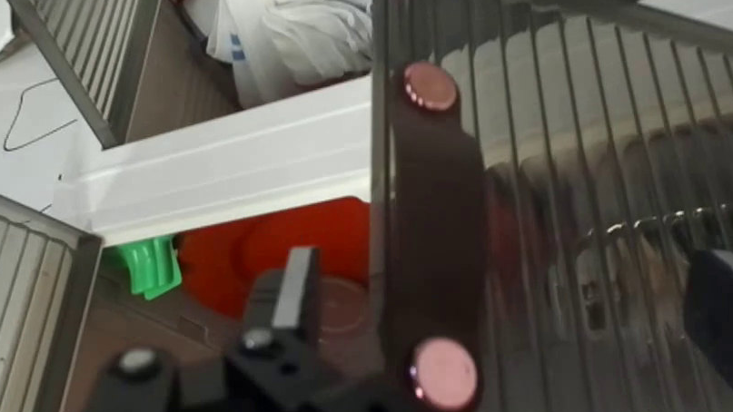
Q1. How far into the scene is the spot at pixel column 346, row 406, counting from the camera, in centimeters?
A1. 9.2 cm

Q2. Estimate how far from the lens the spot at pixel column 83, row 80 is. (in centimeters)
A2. 40.7 cm

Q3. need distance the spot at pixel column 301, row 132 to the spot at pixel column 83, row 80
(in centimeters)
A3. 14.2 cm

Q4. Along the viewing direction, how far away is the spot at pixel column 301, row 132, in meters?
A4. 0.381 m

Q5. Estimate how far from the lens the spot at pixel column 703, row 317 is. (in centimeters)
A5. 15.3 cm

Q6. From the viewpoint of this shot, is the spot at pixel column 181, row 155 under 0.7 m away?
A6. yep

